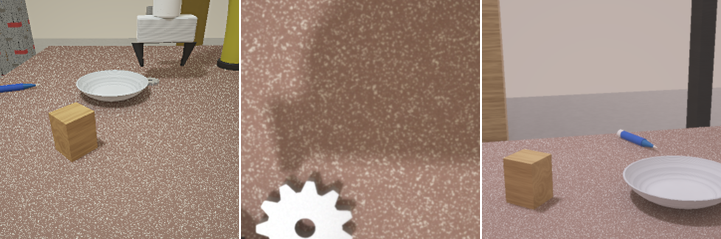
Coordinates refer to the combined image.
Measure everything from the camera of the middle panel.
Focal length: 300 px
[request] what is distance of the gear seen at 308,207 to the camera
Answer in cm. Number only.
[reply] 16
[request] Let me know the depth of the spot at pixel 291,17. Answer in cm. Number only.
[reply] 15
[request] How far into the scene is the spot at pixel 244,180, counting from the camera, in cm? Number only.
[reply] 16
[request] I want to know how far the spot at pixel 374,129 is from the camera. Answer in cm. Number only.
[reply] 16
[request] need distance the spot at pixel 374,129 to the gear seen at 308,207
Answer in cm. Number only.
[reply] 5
